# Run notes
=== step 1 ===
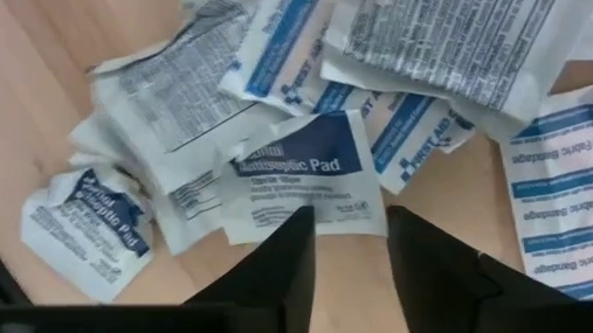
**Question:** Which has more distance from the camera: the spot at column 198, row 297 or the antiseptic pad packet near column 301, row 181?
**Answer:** Between the antiseptic pad packet near column 301, row 181 and the spot at column 198, row 297, the object deeper in the scene is the antiseptic pad packet near column 301, row 181.

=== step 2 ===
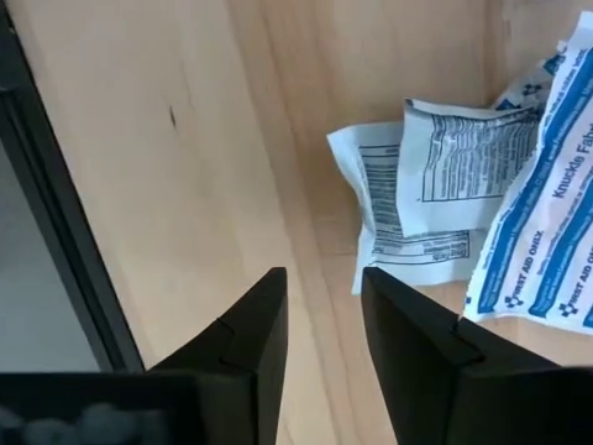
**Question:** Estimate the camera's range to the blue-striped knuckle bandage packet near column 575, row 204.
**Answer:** The blue-striped knuckle bandage packet near column 575, row 204 sits 115mm from the camera.

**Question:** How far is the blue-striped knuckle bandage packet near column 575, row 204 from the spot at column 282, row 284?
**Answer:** Measured point to point, the blue-striped knuckle bandage packet near column 575, row 204 and the spot at column 282, row 284 are 88mm apart.

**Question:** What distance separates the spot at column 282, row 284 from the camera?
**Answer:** Along the camera's viewing axis, the spot at column 282, row 284 is 95mm out.

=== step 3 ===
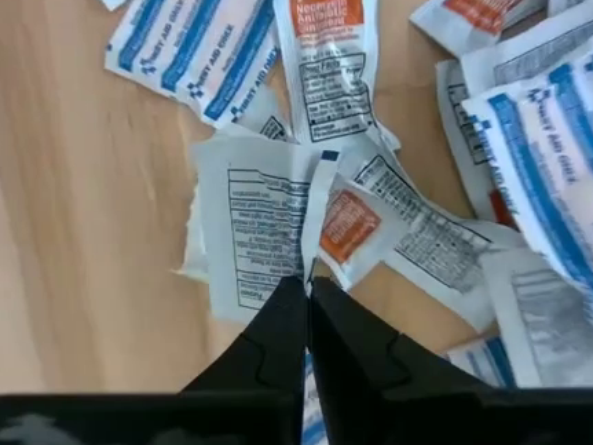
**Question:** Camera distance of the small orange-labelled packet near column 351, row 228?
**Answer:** The small orange-labelled packet near column 351, row 228 appears at a camera distance of 137mm.

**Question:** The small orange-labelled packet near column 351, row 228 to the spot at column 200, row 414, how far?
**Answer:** Taking depth into account, the small orange-labelled packet near column 351, row 228 and the spot at column 200, row 414 are 107mm apart.

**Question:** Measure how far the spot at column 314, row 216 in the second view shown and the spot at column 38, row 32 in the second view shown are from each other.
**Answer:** The spot at column 314, row 216 in the second view shown and the spot at column 38, row 32 in the second view shown are 102mm apart.

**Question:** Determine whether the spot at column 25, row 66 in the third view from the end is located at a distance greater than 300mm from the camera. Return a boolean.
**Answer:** False

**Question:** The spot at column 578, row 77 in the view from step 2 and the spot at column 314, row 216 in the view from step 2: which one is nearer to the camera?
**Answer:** Of the two, the spot at column 578, row 77 in the view from step 2 and the spot at column 314, row 216 in the view from step 2, the one nearest the camera is the spot at column 578, row 77 in the view from step 2.

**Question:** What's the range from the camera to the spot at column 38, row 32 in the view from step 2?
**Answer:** The estimated depth of the spot at column 38, row 32 in the view from step 2 from the camera is 123mm.

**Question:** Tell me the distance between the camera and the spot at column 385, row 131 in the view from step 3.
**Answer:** Relative to the camera, the spot at column 385, row 131 in the view from step 3 sits at a depth of 137mm.

